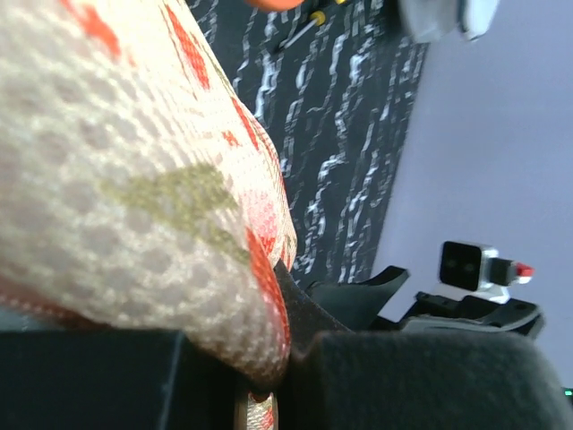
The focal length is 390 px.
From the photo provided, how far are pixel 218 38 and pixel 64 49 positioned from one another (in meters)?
0.308

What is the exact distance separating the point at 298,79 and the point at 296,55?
0.025 metres

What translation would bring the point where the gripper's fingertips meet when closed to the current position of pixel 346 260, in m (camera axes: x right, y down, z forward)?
(0.102, 0.051, 0.456)

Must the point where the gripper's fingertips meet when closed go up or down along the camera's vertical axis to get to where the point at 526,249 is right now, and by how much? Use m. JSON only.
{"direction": "down", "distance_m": 0.036}

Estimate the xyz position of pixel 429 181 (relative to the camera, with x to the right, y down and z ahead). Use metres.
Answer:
(0.268, -0.063, 0.743)

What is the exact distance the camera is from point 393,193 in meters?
0.721

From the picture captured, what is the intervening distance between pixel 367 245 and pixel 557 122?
36.9 centimetres

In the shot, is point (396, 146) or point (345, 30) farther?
point (396, 146)

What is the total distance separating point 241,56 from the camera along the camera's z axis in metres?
0.354

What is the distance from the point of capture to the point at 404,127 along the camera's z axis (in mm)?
707

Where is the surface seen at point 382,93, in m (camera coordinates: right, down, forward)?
(0.149, -0.189, 0.613)

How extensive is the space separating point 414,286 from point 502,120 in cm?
33.1

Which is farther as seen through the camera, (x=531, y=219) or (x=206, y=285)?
(x=531, y=219)

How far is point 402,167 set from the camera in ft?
2.412

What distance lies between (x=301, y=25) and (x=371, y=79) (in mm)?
190

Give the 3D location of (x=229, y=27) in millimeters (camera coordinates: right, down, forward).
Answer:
(-50, -165, 338)

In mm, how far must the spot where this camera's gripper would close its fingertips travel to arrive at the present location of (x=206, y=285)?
88

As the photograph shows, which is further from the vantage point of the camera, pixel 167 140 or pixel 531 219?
pixel 531 219

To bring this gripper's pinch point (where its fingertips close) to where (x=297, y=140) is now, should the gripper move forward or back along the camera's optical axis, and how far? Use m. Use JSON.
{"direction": "forward", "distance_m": 0.300}

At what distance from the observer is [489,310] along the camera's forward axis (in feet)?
0.977

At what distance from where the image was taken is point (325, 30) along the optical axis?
458 mm

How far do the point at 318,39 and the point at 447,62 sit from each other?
442mm

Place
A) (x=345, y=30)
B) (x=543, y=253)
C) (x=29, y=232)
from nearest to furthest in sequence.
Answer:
(x=29, y=232) → (x=345, y=30) → (x=543, y=253)

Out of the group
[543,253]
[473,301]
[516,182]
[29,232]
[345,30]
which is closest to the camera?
[29,232]

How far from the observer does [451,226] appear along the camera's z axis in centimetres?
70.3

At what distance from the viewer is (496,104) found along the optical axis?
71.0 cm

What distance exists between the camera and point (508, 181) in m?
0.672
